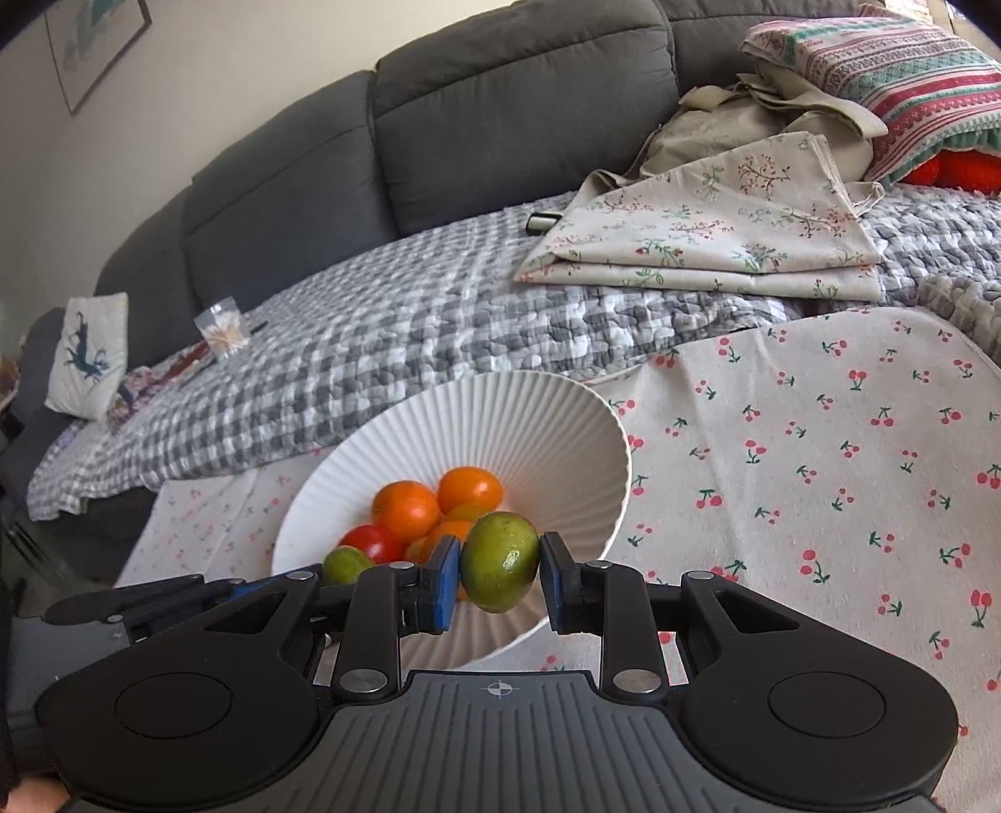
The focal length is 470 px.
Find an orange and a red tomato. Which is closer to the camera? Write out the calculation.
Orange: pixel (467, 484), depth ~ 26.3 cm
Red tomato: pixel (373, 540), depth ~ 22.8 cm
Comparison: 22.8 < 26.3
Closer: red tomato
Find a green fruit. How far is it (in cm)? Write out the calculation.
Pixel: (498, 560)
Edges: (463, 545), (534, 578)
Apparent size = sqrt((534 - 463)**2 + (578 - 545)**2) = 78 px
Real size ~ 2.2 cm
Depth = focal length * real size / apparent size = 470 * 2.2 / 78 = 13.3 cm
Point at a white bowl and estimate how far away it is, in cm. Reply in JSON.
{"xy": [543, 433], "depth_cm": 27.7}
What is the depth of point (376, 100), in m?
0.751
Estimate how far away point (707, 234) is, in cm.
34.8
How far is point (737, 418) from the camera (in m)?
0.258
